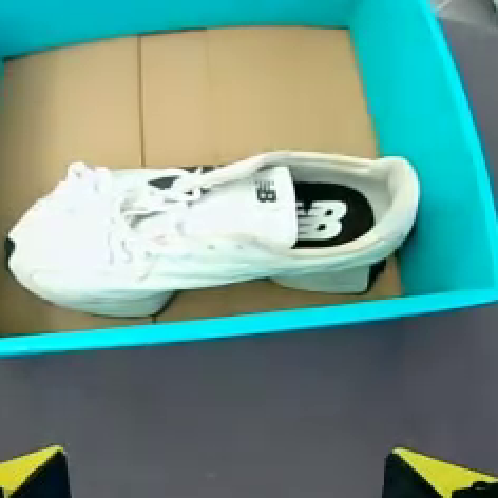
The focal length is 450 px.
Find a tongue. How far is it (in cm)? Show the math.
Pixel: (256, 207)
Opposite edges: (184, 207), (294, 207)
Size in pixels = 294 − 184 = 110 px
True size ≈ 6.6 cm
Distance = focal length × true size / size in pixels = 450 × 6.6 / 110 = 27.0 cm
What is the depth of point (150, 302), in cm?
30.5
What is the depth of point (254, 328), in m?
0.217
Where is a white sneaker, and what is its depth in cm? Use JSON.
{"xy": [110, 241], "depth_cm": 27.1}
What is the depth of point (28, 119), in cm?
36.0
